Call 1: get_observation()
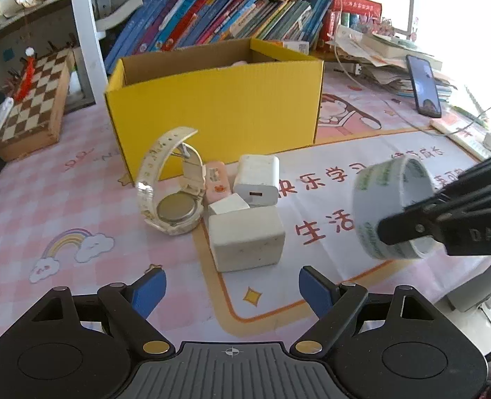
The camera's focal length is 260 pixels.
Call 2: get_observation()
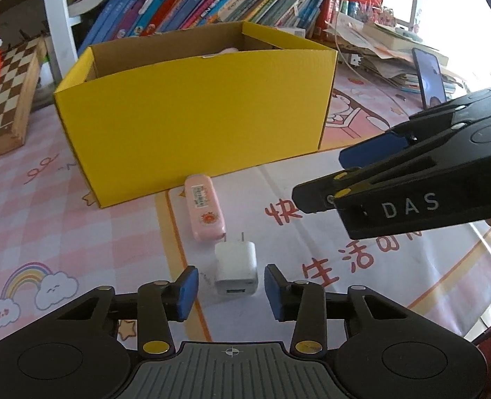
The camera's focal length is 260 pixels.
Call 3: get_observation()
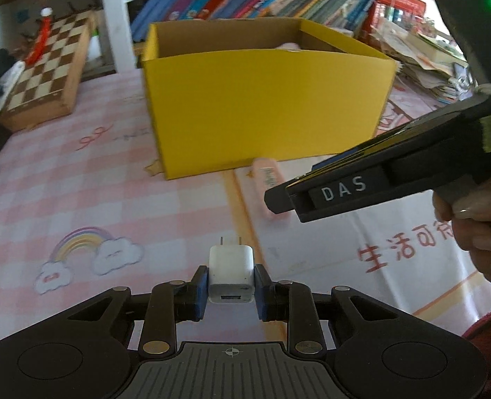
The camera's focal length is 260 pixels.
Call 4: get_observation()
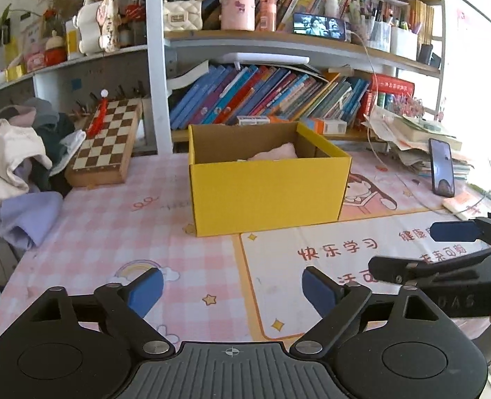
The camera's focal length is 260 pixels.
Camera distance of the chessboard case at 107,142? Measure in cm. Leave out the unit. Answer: 54.7
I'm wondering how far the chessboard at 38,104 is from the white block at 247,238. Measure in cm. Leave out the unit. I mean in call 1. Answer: 50.2
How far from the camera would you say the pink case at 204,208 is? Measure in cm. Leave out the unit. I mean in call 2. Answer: 19.8
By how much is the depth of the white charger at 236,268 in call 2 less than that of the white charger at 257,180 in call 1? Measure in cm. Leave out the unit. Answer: 9.1
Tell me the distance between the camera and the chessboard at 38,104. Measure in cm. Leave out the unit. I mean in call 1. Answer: 36.8
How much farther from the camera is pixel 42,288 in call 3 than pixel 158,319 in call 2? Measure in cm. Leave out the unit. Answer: 8.6
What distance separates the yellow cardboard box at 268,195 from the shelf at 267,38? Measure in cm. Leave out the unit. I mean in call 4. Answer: 48.5
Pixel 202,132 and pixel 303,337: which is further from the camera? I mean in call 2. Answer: pixel 202,132
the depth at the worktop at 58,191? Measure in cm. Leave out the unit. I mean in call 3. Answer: 23.0
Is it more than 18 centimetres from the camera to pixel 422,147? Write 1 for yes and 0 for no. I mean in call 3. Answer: 0
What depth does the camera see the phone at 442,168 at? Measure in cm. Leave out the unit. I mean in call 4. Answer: 54.6
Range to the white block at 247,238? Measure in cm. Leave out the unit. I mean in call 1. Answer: 17.8
